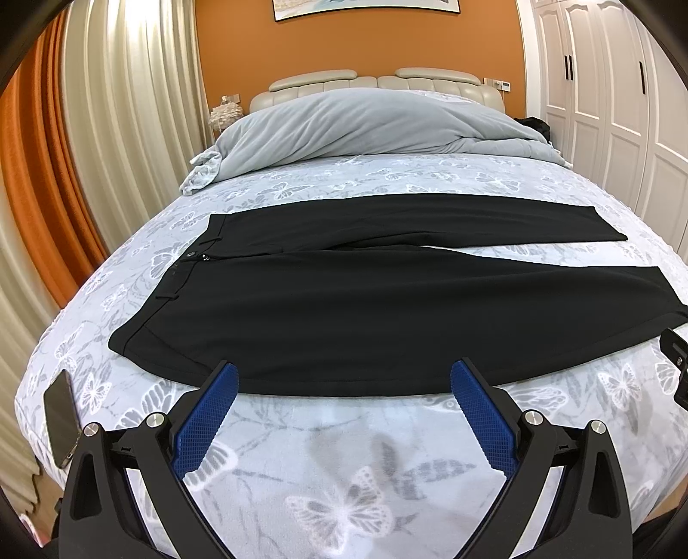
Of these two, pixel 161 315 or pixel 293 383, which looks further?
pixel 161 315

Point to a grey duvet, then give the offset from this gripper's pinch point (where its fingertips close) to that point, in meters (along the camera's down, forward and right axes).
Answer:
(366, 125), offset (-0.616, 0.688, 0.074)

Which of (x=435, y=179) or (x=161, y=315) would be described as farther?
(x=435, y=179)

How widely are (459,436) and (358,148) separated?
96.1 cm

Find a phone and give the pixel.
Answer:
(62,424)

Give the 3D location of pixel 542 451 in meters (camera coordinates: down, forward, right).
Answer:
(0.045, 0.048, 0.055)

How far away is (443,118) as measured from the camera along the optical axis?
0.825 meters

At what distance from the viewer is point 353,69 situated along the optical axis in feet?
4.874

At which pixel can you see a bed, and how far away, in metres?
(344, 465), 0.165 metres

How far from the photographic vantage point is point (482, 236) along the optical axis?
0.368 m

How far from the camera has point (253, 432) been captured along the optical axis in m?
0.190

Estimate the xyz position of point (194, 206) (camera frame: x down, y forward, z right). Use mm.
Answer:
(-255, 697, -463)

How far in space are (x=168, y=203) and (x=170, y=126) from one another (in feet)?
1.919

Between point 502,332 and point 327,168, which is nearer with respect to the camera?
point 502,332

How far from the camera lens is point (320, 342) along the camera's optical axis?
24.8cm

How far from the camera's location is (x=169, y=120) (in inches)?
50.77

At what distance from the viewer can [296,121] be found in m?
0.813

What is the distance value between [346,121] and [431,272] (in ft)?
2.507

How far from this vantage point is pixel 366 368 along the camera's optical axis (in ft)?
0.734

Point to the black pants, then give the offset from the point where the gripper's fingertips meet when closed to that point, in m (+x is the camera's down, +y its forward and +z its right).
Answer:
(387, 310), offset (-0.014, 0.140, 0.043)

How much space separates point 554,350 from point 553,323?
0.128 feet
